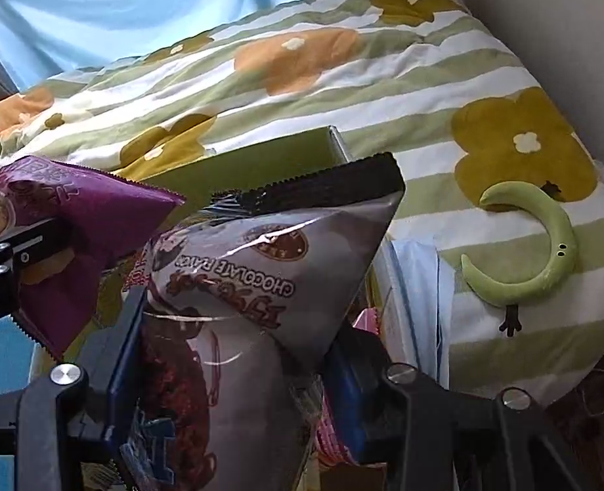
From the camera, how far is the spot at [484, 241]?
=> 0.540 m from the camera.
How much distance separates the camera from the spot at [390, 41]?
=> 0.811 m.
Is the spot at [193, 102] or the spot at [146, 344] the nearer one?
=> The spot at [146, 344] sits closer.
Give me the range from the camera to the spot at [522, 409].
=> It's 0.073 m away.
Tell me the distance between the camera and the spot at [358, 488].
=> Close to 0.258 m.
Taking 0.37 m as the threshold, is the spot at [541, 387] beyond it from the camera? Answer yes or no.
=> Yes.
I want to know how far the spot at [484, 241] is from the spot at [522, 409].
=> They're about 0.515 m apart.
